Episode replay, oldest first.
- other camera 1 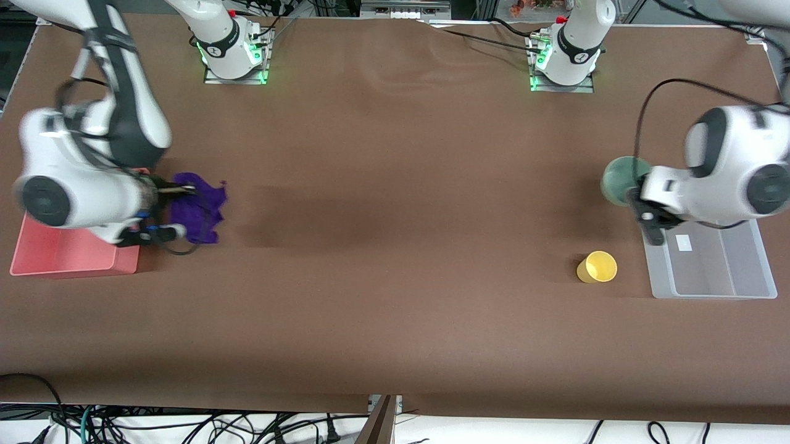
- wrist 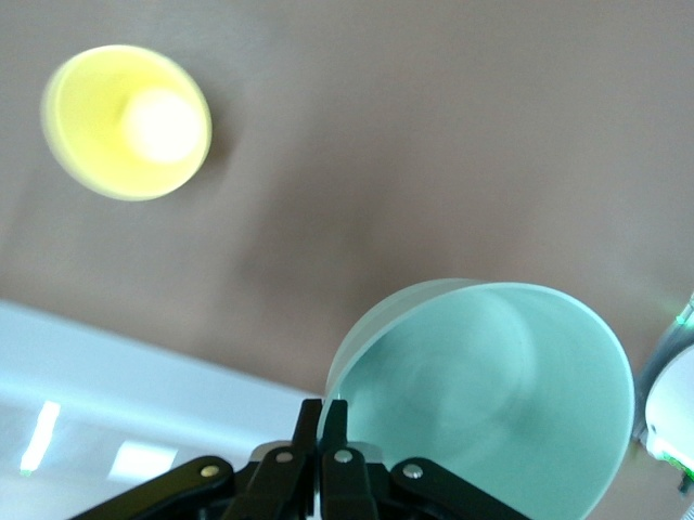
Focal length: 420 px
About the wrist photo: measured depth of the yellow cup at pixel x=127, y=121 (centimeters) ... 28.7
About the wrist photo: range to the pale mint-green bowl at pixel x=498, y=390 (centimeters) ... 20.2
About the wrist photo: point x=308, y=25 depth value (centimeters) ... 30.0
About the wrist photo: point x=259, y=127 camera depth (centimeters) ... 31.2
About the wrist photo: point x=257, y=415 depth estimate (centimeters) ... 31.9
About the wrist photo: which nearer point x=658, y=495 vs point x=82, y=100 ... point x=82, y=100
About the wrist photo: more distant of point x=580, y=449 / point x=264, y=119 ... point x=264, y=119
